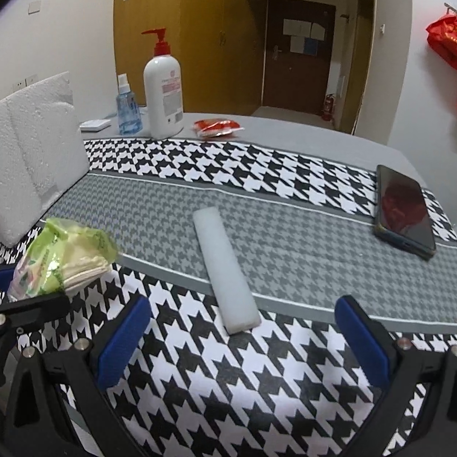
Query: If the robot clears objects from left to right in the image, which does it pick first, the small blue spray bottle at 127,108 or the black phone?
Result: the small blue spray bottle
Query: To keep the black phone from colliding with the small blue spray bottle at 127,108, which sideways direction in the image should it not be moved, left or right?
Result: left
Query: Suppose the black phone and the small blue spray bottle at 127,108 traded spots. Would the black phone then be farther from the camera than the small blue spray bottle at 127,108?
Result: yes
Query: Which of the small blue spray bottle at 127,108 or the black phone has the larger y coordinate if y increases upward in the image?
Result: the small blue spray bottle
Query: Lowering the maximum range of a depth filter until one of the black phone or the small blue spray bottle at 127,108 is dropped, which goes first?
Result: the small blue spray bottle
